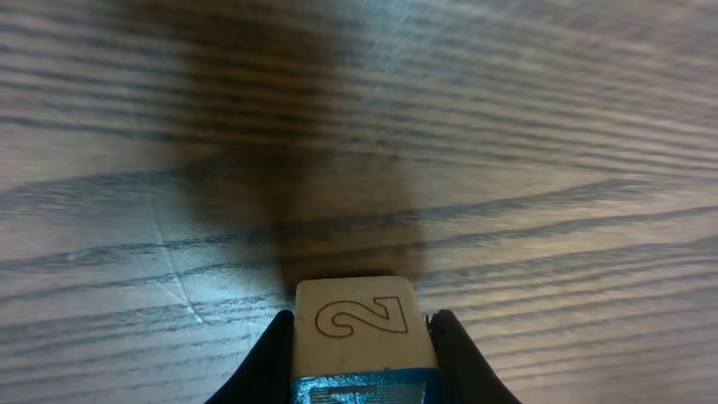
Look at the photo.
sensor-to-surface at (x=546, y=296) distance (cm): 11.9
measured distance the surface at (x=384, y=302) to the surface at (x=18, y=220) (cm): 8.3
range the surface at (x=107, y=228) to the surface at (x=546, y=296) (cm): 12.8
range to the surface at (x=159, y=315) (cm): 9.5
